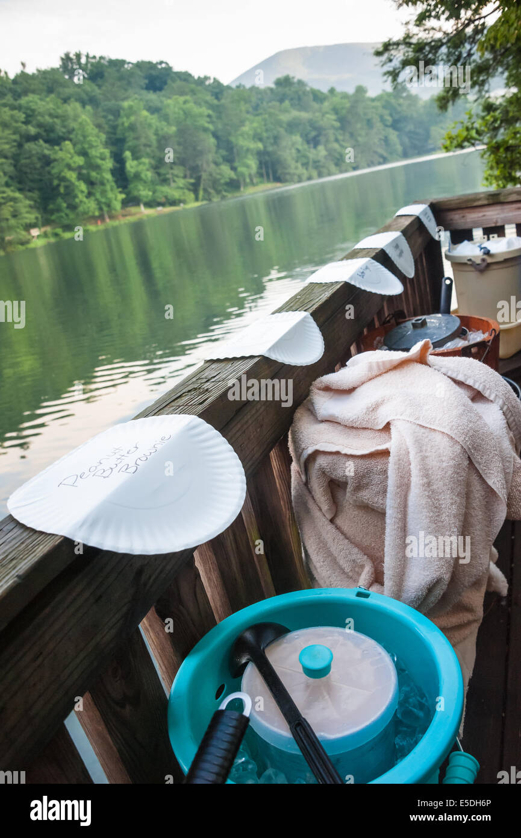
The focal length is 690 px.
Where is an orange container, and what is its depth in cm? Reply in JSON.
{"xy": [471, 350], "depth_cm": 141.7}
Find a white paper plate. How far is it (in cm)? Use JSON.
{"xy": [138, 489], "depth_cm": 71.7}
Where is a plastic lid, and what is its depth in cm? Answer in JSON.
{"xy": [323, 691], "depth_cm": 71.9}
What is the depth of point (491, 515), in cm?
103.0
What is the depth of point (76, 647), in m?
0.641
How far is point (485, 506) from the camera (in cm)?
102.9
